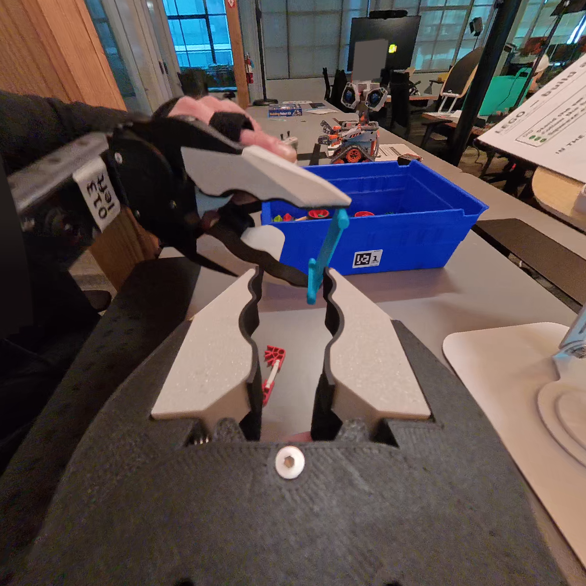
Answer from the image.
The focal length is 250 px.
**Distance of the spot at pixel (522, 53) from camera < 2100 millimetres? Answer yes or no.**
No.

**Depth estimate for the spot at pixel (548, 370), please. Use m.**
0.252

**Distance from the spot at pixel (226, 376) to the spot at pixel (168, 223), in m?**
0.154

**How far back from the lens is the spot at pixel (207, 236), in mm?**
182

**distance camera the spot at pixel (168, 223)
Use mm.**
183

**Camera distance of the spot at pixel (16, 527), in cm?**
16.6

